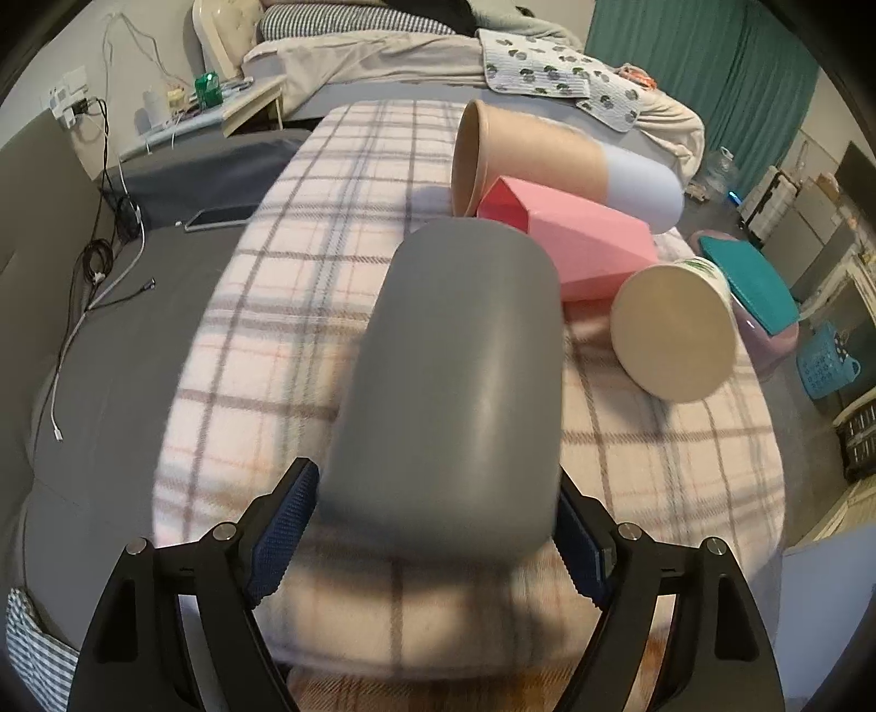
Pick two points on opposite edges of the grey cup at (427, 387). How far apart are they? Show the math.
Actual span ≈ 6.3 cm
Edges: (351, 378), (562, 404)
Span in pixels = √((562 - 351)² + (404 - 378)²) = 213 px
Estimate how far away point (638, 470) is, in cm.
13.5
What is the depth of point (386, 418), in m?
0.082
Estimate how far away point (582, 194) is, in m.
0.164
